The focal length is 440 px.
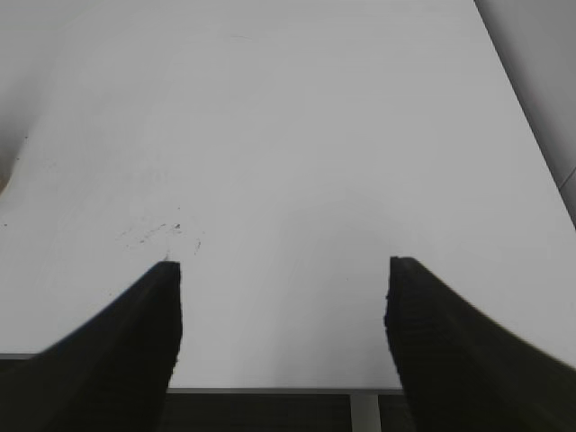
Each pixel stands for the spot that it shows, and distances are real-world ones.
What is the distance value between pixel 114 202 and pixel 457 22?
488 millimetres

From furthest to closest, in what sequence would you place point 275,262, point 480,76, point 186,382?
point 480,76 > point 275,262 > point 186,382

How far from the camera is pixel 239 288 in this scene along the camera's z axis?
1.213 ft

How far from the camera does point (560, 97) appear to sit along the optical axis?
50.4 centimetres

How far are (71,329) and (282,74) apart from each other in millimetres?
353

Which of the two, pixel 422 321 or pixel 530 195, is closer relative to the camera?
pixel 422 321

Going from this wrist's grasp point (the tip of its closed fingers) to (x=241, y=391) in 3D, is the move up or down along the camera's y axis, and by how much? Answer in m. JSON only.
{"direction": "down", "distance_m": 0.117}

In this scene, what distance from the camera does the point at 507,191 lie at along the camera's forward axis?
42.5 cm

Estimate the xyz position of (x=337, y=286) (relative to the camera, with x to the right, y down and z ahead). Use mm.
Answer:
(40, 73, 369)

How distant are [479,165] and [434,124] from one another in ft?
0.220

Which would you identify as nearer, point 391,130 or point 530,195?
point 530,195

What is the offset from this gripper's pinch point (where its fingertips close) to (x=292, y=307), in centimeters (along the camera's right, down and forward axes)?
(0.3, 6.2, 23.8)

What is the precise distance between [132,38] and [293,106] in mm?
249

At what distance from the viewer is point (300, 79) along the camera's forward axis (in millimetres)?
528

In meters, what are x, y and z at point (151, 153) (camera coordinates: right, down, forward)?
(-0.144, -0.048, 0.461)

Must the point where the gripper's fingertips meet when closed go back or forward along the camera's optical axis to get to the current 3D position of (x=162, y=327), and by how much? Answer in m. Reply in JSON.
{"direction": "back", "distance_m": 0.018}

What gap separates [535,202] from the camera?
16.44 inches

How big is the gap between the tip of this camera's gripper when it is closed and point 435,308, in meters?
0.044

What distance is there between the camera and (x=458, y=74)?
53.0 centimetres

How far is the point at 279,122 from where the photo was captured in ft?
1.593

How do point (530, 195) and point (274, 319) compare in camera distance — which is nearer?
point (274, 319)

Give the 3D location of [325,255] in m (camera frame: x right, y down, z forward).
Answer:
(0.031, 0.049, 0.387)

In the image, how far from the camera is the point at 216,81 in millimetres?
529

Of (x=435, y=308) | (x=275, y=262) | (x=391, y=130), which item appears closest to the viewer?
(x=435, y=308)

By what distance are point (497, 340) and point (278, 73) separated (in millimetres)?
493

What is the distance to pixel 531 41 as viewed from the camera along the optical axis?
0.560m

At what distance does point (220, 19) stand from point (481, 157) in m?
0.386
